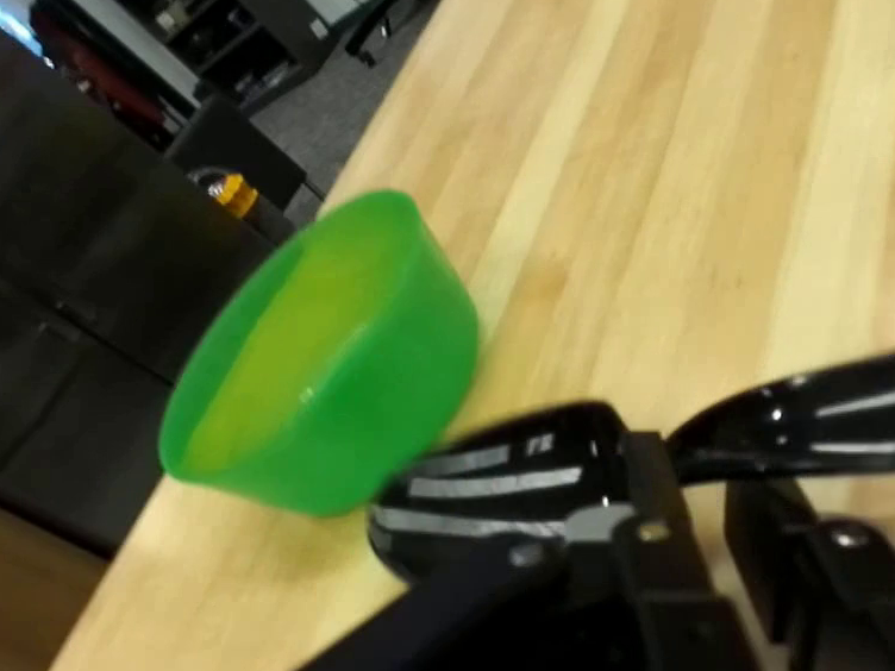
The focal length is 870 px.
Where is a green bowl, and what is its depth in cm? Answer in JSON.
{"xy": [402, 392], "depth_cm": 26.3}
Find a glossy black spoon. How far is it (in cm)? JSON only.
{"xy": [486, 487], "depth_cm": 18.2}
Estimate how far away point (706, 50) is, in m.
0.317
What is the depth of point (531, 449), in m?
0.179
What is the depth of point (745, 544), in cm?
15.5
